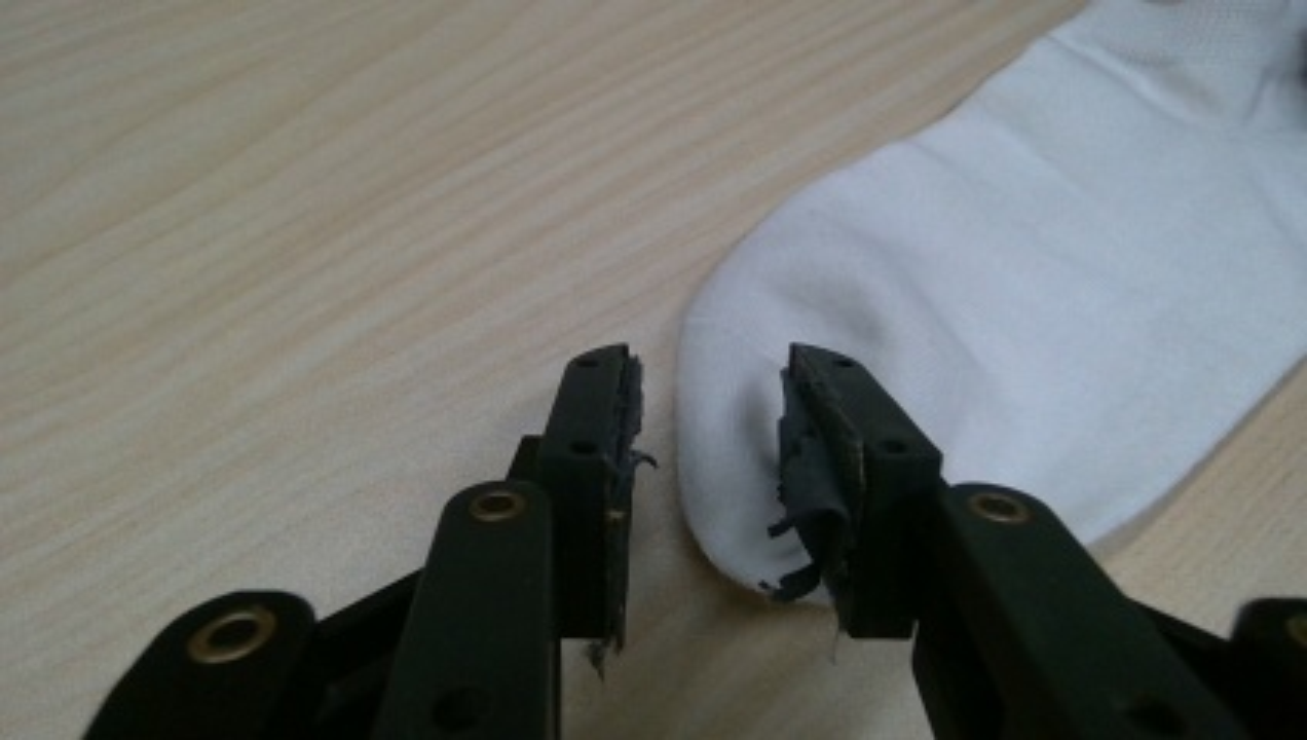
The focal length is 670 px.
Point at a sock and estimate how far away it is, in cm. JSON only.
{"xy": [1046, 260], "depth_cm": 13.6}
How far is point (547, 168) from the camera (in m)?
0.144
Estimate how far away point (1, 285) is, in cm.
12.7
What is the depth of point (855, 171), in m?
0.143
